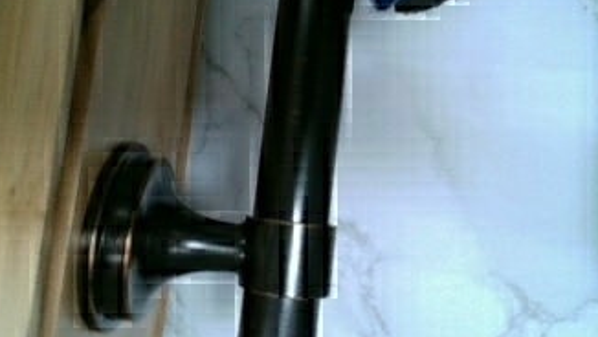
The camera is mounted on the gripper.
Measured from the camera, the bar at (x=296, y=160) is 0.13 metres away.
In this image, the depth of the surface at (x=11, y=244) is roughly 0.10 metres.
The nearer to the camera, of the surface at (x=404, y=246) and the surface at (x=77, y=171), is the surface at (x=77, y=171).
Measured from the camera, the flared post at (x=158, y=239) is 0.12 metres away.
